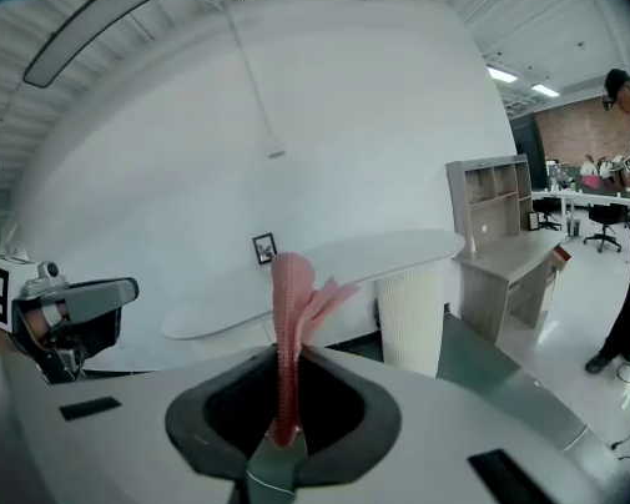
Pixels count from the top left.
**Question:** Tell me the distance from the viewpoint to the spot at pixel (397, 145). Answer in centimetres. Use a full sentence.
**Answer:** From the lens, the spot at pixel (397, 145) is about 98.6cm away.

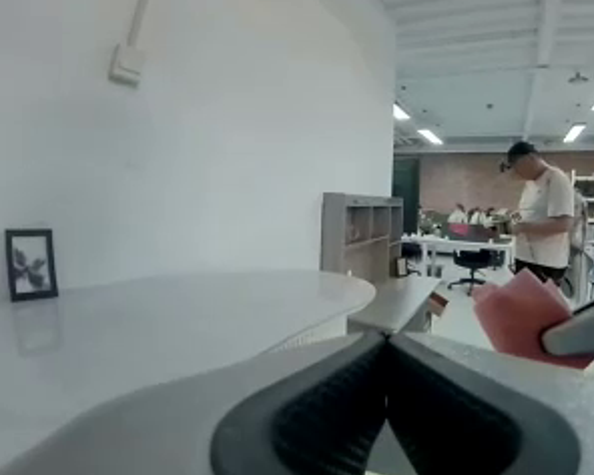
**Question:** Tell me the distance from the viewpoint to the spot at pixel (308, 259). Answer in centimetres. Use a full sentence.
**Answer:** From the lens, the spot at pixel (308, 259) is about 152.2cm away.

